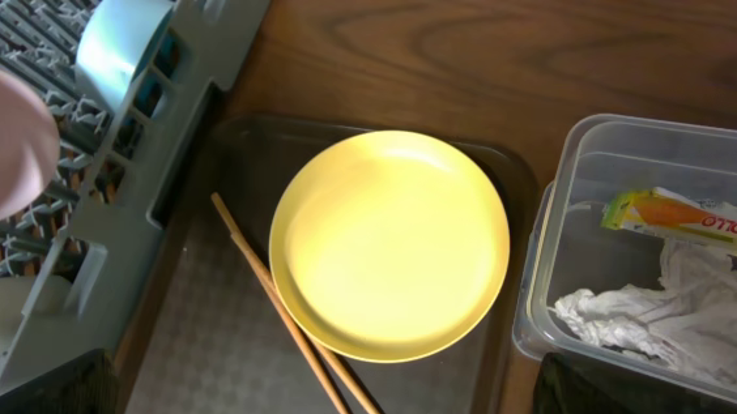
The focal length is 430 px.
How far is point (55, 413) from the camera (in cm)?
7.8
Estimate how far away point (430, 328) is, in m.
0.321
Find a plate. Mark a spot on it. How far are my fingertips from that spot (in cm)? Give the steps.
Where the fingertips would meet: at (319, 389), depth ≈ 9.5 cm
Plate: at (390, 237), depth ≈ 34.9 cm
Ahead = object depth − fingertip depth = 34.9 − 9.5 = 25.4 cm
Right of the fingertips ≈ 5.8 cm
Down from the fingertips ≈ -3.2 cm
Straight-line distance = √(ahead² + right² + down²) = √(25.4² + 5.8² + (-3.2)²) = 26.2 cm
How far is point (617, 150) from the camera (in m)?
0.252
